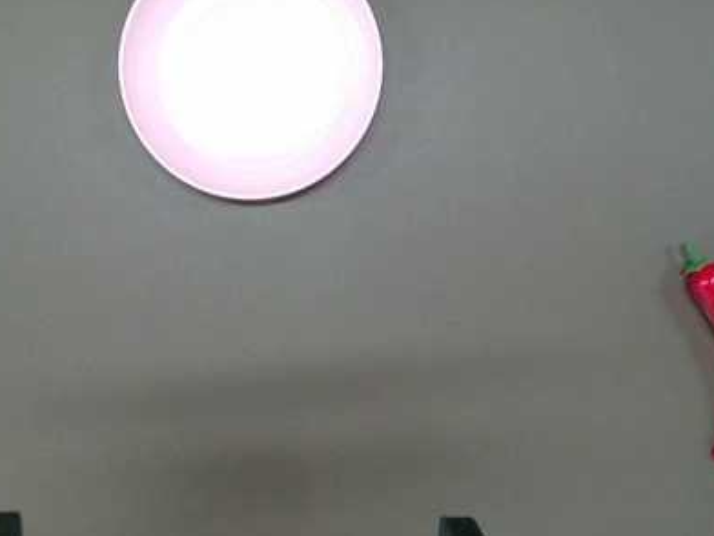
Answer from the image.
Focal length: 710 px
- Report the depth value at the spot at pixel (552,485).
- about 23.1 inches
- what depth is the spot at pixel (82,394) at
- about 21.6 inches
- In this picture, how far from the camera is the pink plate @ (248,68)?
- about 21.3 inches
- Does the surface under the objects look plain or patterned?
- Plain, with soft shadows
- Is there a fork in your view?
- No, there isn't one.
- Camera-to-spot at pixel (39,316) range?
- about 21.4 inches
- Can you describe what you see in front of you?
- I see a plain grey surface with a round pink plate at the top, its middle washed out by bright light. At the right edge, a red chili pepper with a green stem is partly cut off. Two dark tips, probably my gripper's, show along the bottom edge.
